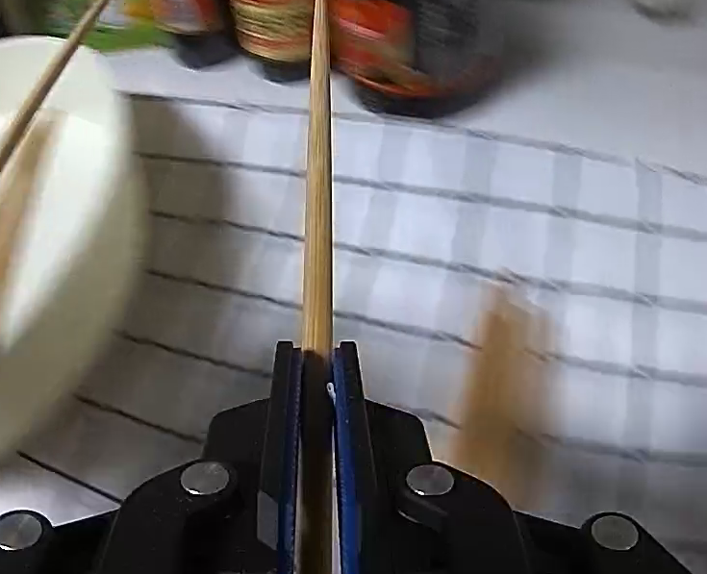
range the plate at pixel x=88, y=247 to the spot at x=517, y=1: 31.3 cm
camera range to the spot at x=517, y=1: 35.7 cm
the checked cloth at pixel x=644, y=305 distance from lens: 26.3 cm
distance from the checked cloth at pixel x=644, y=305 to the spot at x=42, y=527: 26.9 cm
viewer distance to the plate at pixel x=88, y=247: 22.1 cm
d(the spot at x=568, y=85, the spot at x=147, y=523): 37.6 cm
